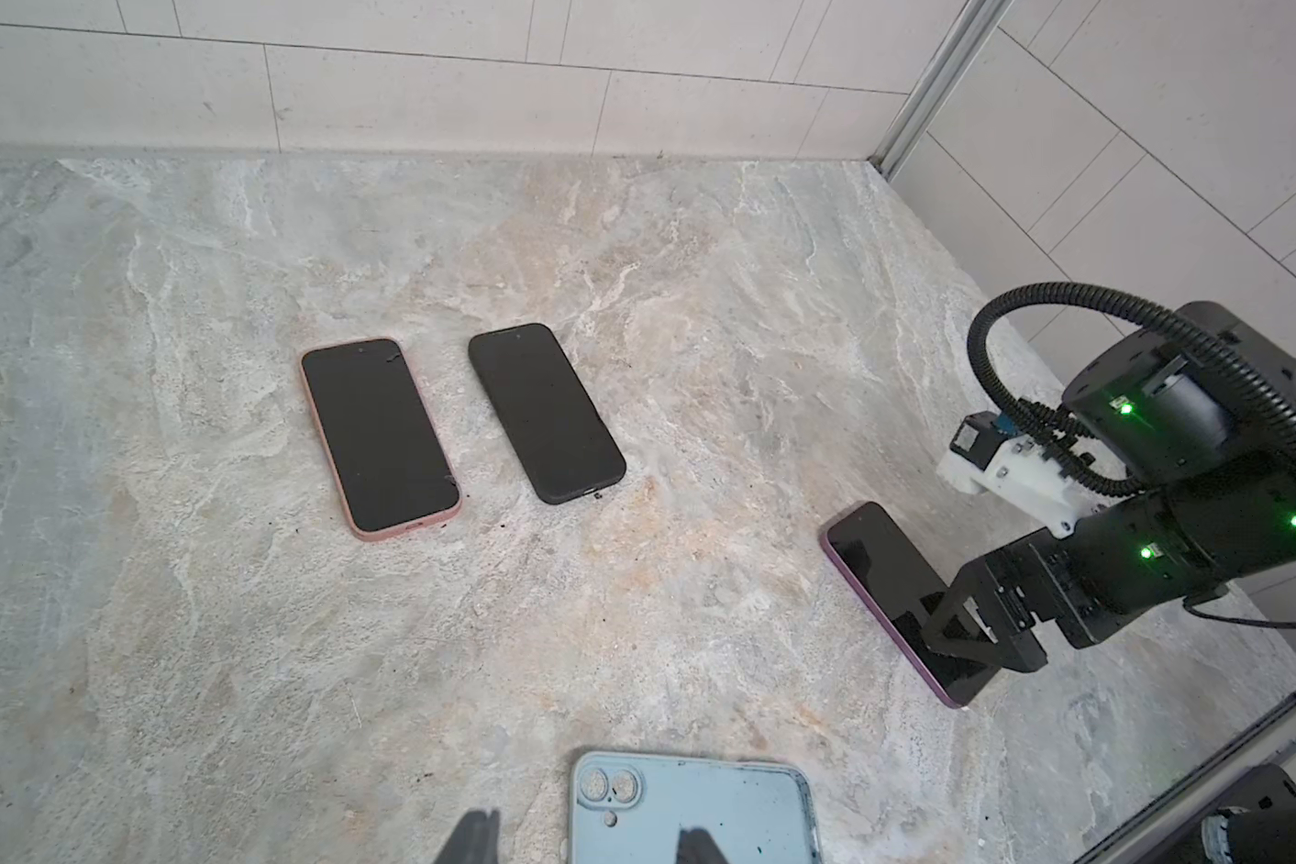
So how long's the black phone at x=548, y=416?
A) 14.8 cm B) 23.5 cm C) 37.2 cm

A)

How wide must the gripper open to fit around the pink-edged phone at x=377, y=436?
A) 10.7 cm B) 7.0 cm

B)

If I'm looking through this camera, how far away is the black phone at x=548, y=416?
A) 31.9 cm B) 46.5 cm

B)

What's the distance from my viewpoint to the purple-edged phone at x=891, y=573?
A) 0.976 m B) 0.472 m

B)

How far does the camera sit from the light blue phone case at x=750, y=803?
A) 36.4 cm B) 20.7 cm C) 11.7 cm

A)

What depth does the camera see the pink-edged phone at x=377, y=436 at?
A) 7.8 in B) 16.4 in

B)

